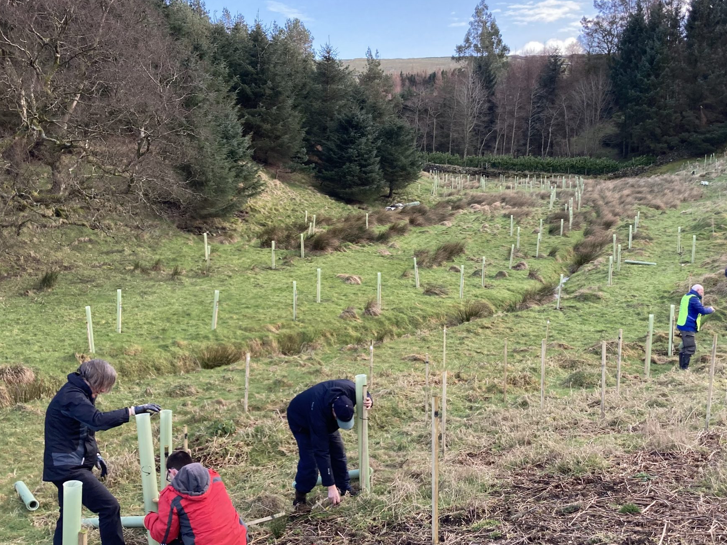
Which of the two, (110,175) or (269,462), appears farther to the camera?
(110,175)

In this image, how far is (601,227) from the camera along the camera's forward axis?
27.3 meters

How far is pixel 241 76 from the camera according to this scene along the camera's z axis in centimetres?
3595

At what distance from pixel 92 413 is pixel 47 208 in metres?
17.8

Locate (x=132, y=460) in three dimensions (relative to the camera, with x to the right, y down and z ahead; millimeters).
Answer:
(-3238, 2642, 8777)

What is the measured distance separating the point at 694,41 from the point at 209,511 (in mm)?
60723

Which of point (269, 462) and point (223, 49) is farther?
point (223, 49)

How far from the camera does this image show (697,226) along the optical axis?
25330mm

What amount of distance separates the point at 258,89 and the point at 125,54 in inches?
562

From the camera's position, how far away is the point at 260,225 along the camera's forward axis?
94.7 feet

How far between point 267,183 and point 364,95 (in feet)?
37.2

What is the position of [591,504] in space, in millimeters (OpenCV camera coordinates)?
(2226, 2249, 5753)

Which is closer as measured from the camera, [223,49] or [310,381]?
[310,381]

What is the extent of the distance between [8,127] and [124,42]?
7422 mm

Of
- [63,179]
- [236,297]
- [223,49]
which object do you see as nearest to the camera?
[236,297]

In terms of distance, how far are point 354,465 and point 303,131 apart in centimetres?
3194

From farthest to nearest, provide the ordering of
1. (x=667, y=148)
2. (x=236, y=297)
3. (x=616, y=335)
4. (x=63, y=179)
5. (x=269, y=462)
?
(x=667, y=148), (x=63, y=179), (x=236, y=297), (x=616, y=335), (x=269, y=462)

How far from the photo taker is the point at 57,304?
16.8 meters

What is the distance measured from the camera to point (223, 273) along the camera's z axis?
20960mm

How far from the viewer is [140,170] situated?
21.9 m

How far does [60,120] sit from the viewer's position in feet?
70.1

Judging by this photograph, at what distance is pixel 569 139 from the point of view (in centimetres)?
6737

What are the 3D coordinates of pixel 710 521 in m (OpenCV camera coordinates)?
(3.00, 2.15, 5.05)
